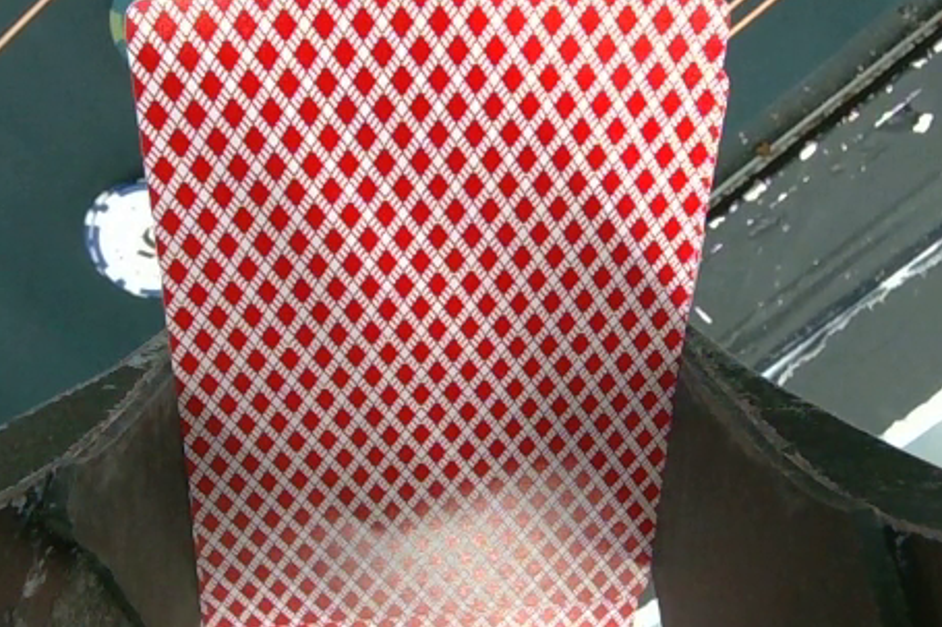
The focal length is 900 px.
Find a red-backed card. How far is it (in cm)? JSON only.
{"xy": [431, 154], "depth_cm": 9.9}
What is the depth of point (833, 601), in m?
0.07
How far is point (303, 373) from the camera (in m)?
0.11
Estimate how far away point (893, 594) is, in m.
0.06
